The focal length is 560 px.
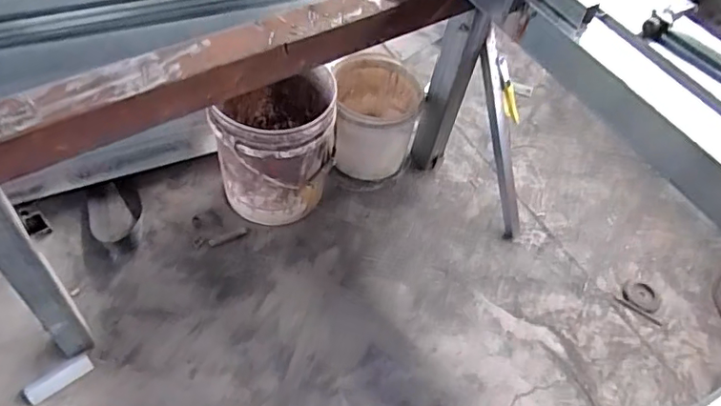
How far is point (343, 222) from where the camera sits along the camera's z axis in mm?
1555

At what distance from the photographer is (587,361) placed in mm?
1340

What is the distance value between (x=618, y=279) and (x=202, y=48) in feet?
3.880

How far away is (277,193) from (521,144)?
82.9 cm

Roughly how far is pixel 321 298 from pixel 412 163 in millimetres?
539

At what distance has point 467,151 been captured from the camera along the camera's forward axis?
177.1 centimetres

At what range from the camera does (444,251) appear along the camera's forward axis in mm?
1502

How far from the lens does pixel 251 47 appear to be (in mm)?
929

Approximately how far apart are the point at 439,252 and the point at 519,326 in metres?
0.277

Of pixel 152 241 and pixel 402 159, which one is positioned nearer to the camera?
pixel 152 241

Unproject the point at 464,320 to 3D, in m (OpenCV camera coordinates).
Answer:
(0.260, 0.294, 1.395)

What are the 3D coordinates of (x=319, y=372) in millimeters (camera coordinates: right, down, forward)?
(-93, 386, 1277)

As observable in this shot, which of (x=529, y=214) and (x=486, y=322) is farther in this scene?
(x=529, y=214)

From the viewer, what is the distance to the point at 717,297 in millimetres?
1465

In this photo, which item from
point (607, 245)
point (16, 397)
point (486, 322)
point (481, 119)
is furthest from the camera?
point (481, 119)

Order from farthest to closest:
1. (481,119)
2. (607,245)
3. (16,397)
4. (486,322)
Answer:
(481,119) > (607,245) > (486,322) > (16,397)

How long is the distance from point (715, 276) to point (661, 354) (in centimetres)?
30.7

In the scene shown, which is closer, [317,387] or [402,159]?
[317,387]

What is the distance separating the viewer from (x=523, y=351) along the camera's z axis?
4.438ft

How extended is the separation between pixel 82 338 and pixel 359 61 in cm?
101.2

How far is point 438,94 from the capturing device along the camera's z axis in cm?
149.6

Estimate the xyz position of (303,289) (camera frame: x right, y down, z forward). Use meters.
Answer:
(-0.143, 0.217, 1.407)

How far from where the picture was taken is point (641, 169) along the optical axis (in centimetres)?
166.6
